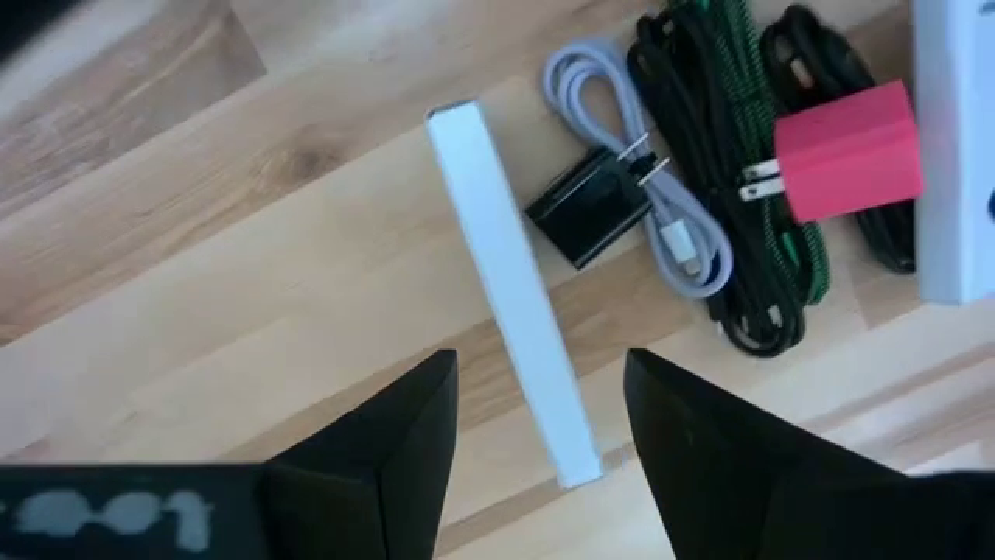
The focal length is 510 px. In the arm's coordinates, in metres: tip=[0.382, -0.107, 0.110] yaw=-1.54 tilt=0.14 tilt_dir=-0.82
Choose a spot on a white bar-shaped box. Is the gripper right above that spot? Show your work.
White bar-shaped box: pixel (506, 280)
Spot straight below the gripper: (525, 325)
Offset right in the picture: about -0.005 m
Offset up in the picture: about 0.013 m
Picture right, in the arm's axes = (cos(yaw), sin(yaw)) = (cos(-1.54), sin(-1.54)) = (0.031, -1.000)
Picture up, in the arm's axes = (-sin(yaw), cos(yaw)) = (1.000, 0.031)
Move = offset right * picture right + offset up * picture up = -0.005 * (0.031, -1.000) + 0.013 * (1.000, 0.031) = (0.013, 0.005) m
Target = tip + move = (0.382, -0.107) + (0.013, 0.005) = (0.395, -0.102) m
Distance to move = sqrt(0.013^2 + 0.005^2) = 0.014 m
Lined up (within 0.02 m)? 0.014 < 0.02, so yes
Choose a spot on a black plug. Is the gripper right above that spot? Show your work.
Black plug: pixel (583, 210)
Spot straight below the gripper: (525, 325)
Offset right in the picture: about 0.030 m
Offset up in the picture: about 0.026 m
Picture right, in the arm's axes = (cos(yaw), sin(yaw)) = (cos(-1.54), sin(-1.54)) = (0.031, -1.000)
Picture up, in the arm's axes = (-sin(yaw), cos(yaw)) = (1.000, 0.031)
Move = offset right * picture right + offset up * picture up = 0.030 * (0.031, -1.000) + 0.026 * (1.000, 0.031) = (0.027, -0.029) m
Target = tip + move = (0.382, -0.107) + (0.027, -0.029) = (0.409, -0.136) m
Distance to move = sqrt(0.027^2 + (-0.029)^2) = 0.040 m
Lined up (within 0.02 m)? 0.040 >= 0.02, so no
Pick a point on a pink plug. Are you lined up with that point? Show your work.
Pink plug: pixel (848, 148)
Spot straight below the gripper: (525, 325)
Offset right in the picture: about 0.112 m
Offset up in the picture: about 0.049 m
Picture right, in the arm's axes = (cos(yaw), sin(yaw)) = (cos(-1.54), sin(-1.54)) = (0.031, -1.000)
Picture up, in the arm's axes = (-sin(yaw), cos(yaw)) = (1.000, 0.031)
Move = offset right * picture right + offset up * picture up = 0.112 * (0.031, -1.000) + 0.049 * (1.000, 0.031) = (0.052, -0.110) m
Target = tip + move = (0.382, -0.107) + (0.052, -0.110) = (0.434, -0.217) m
Distance to move = sqrt(0.052^2 + (-0.110)^2) = 0.122 m
Lined up (within 0.02 m)? 0.122 >= 0.02, so no
